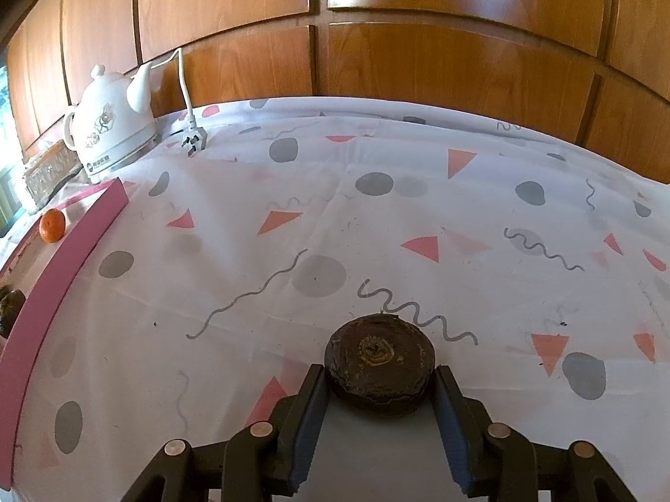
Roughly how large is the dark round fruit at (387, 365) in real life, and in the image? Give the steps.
Real size ≈ 4.1 cm
Opposite edges: (327, 346), (429, 378)
Size in the image = sqrt((429 - 327)^2 + (378 - 346)^2) = 107 px
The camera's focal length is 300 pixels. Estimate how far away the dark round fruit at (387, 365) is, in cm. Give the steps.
Depth = focal length * real size / size in the image = 300 * 4.1 / 107 = 11.5 cm
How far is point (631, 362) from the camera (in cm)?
12.8
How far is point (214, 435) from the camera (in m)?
0.099
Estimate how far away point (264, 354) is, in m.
0.128
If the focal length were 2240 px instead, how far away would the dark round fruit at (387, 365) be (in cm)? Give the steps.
Depth = focal length * real size / size in the image = 2240 * 4.1 / 107 = 85.8 cm
